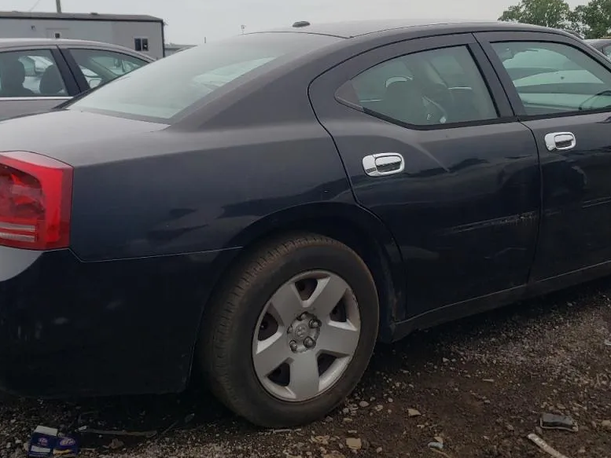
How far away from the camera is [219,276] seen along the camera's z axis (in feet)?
8.51

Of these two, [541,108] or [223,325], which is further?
[541,108]

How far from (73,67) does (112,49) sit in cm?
44

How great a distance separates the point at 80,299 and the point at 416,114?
4.94 feet

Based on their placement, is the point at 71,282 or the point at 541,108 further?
the point at 541,108

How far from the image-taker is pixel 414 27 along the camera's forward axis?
3.33 metres

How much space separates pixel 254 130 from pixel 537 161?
1333 millimetres

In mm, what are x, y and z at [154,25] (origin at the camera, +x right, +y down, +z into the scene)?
(-4049, -5489, 20684)

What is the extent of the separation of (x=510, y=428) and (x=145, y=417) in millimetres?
1379

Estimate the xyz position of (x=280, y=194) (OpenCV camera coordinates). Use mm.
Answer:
(-85, -121, 2660)

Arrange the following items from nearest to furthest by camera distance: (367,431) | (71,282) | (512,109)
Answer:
1. (71,282)
2. (367,431)
3. (512,109)

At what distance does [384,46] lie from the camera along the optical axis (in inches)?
124

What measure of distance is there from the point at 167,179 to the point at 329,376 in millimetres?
979

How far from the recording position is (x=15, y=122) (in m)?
2.99

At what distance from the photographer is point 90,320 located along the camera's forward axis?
245 centimetres

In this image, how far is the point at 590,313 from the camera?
12.8 feet

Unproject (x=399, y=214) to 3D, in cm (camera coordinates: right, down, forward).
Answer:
(36, -6, 293)

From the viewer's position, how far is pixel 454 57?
335cm

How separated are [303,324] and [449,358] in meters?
0.94

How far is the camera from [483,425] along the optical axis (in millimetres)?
2847

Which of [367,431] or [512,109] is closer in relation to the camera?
[367,431]

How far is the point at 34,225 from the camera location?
2393 millimetres

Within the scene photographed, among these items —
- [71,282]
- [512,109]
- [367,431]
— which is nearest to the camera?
[71,282]
